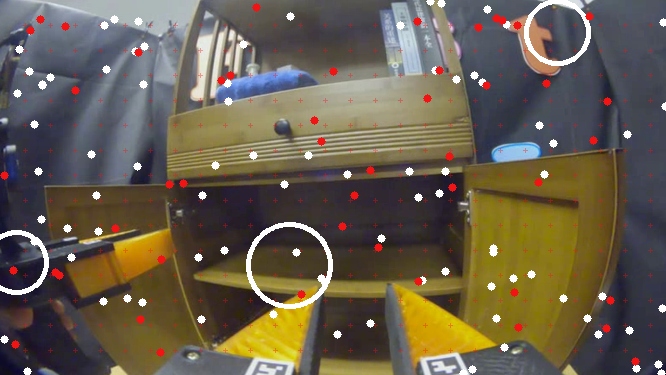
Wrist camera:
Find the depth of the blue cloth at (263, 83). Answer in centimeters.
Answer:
~44.1 cm.
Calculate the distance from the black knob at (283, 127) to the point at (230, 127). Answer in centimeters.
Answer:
~11.0 cm.
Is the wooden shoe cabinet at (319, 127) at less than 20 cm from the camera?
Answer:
No.
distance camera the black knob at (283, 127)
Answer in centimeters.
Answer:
~38.8 cm.
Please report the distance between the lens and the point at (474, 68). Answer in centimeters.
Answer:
~70.8 cm.
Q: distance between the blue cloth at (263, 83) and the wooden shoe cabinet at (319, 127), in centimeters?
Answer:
~16.1 cm.
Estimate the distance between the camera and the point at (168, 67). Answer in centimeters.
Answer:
~86.6 cm.
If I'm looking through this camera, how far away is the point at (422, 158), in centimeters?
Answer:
~34.9 cm.
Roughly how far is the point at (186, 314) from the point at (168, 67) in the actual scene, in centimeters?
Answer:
~102.9 cm.
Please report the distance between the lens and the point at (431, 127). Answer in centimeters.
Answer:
~35.0 cm.
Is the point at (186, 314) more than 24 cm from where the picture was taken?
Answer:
Yes.
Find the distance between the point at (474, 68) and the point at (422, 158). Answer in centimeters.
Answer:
~62.7 cm.
